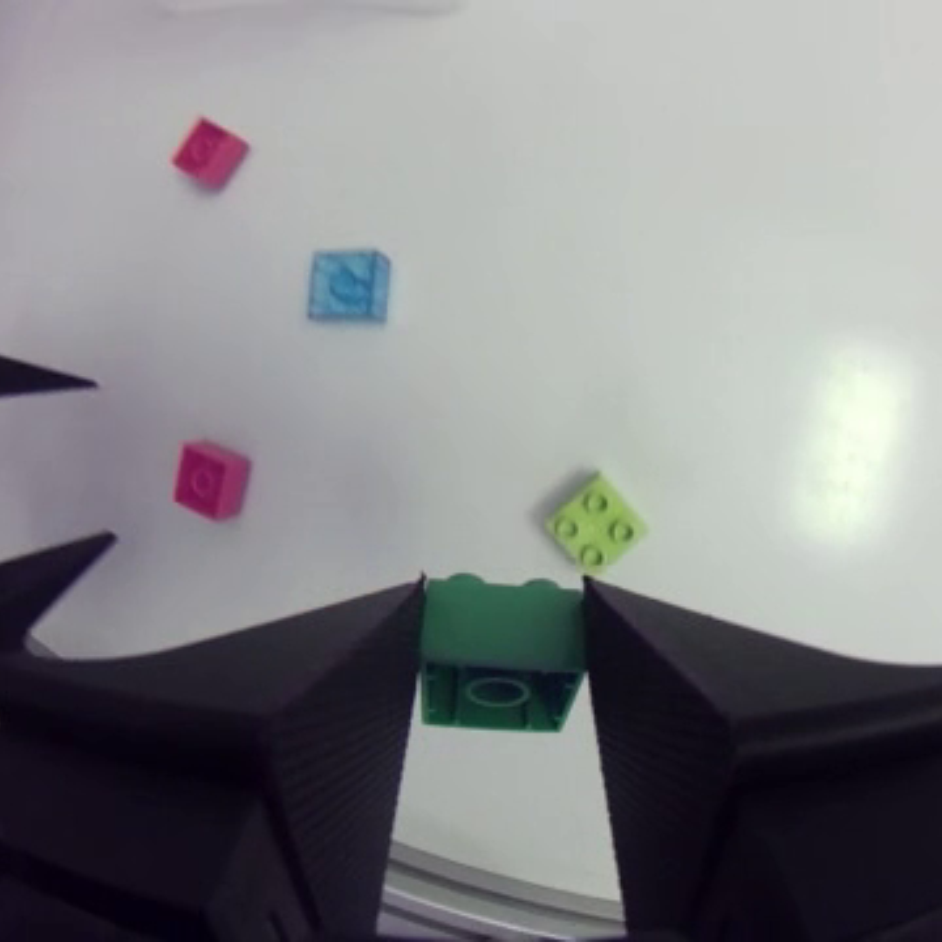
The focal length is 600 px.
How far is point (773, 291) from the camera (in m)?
0.244
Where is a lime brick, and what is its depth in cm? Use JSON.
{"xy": [597, 524], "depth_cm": 24.2}
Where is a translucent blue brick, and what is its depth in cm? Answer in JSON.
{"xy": [351, 283], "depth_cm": 25.1}
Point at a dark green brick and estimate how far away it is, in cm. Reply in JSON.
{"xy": [493, 663], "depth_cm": 10.1}
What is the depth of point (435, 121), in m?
0.264
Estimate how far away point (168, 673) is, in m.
0.048
